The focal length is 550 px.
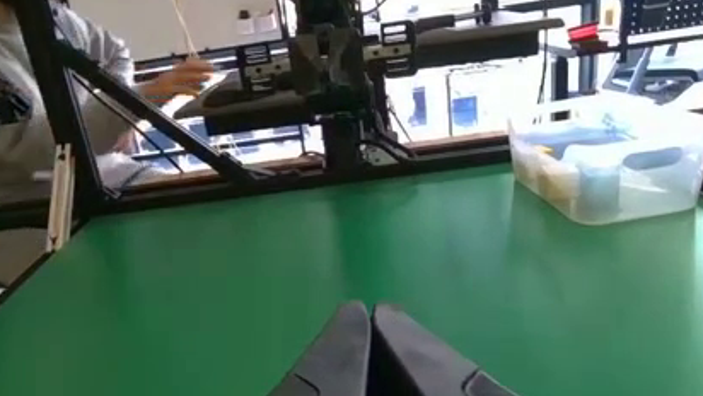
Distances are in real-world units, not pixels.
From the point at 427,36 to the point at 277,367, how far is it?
830 mm

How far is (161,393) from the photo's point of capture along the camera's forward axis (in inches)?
14.77

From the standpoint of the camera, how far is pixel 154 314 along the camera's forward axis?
0.479 metres

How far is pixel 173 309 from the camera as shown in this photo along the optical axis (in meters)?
0.486

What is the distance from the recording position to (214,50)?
3230mm

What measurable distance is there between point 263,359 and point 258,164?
43.8 centimetres

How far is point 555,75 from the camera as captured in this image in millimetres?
2848

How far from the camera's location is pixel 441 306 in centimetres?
44.4

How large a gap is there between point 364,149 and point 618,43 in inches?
75.66

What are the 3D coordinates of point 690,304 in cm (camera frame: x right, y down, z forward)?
(24.7, 7.9, 41.2)

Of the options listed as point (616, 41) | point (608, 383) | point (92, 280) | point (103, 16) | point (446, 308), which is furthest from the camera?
point (103, 16)

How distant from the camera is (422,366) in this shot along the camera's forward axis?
0.248 ft

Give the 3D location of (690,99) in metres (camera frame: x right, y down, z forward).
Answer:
(2.076, -0.598, 3.539)

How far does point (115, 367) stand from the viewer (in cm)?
40.9

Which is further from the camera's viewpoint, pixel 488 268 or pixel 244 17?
pixel 244 17

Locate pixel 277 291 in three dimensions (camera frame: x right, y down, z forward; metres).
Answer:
(-0.068, 0.085, 0.496)

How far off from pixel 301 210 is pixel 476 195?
0.696ft

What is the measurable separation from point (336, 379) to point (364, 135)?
0.711 meters

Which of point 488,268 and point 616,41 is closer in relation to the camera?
point 488,268

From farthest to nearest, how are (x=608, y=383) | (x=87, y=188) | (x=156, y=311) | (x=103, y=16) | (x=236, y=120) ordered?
1. (x=103, y=16)
2. (x=236, y=120)
3. (x=87, y=188)
4. (x=156, y=311)
5. (x=608, y=383)

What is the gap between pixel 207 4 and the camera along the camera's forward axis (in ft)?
10.605

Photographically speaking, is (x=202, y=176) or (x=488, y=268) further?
(x=202, y=176)

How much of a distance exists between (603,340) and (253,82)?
413mm
